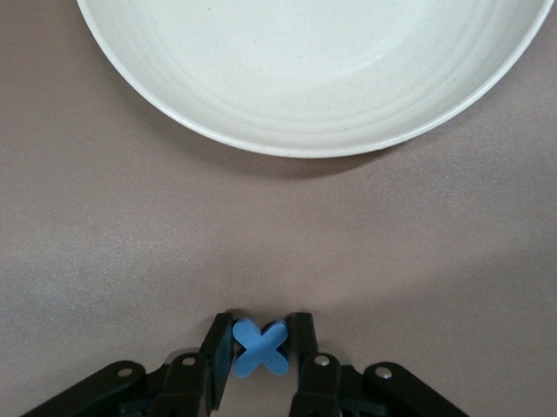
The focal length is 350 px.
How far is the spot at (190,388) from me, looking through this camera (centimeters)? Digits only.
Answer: 9.9
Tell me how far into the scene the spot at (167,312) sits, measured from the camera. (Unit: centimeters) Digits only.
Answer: 15.7
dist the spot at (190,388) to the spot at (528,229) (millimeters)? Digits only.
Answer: 151
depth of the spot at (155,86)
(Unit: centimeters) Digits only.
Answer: 13.8
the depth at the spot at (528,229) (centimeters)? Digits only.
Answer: 15.1
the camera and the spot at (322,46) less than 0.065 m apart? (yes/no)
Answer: no
